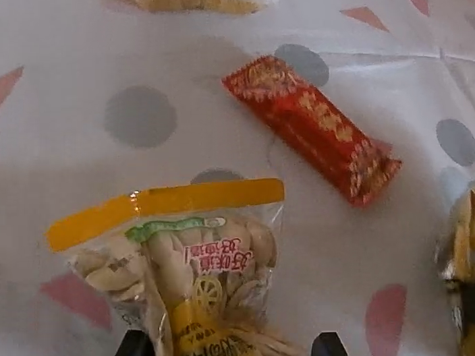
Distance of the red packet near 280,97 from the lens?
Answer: 0.165 m
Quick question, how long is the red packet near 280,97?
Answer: 0.080 m
